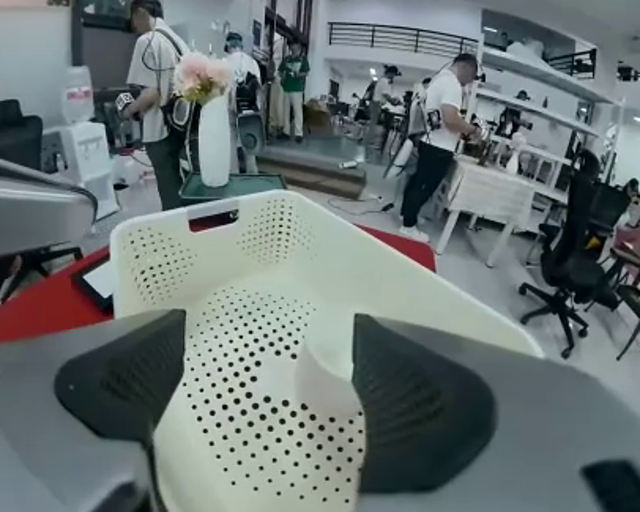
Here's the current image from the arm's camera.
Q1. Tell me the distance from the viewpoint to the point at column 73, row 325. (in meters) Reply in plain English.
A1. I'd say 0.2 m.

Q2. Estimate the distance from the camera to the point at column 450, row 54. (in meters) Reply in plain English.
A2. Close to 3.8 m.

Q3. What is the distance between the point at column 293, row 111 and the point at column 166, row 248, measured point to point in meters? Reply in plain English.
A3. The distance is about 4.0 m.

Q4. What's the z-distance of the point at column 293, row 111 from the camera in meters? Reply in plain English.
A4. Close to 3.5 m.

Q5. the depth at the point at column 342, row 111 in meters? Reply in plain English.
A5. Around 4.8 m.

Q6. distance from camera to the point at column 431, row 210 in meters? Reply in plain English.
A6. Roughly 2.5 m.

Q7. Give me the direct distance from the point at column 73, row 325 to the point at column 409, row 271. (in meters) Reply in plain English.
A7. 0.4 m or so.

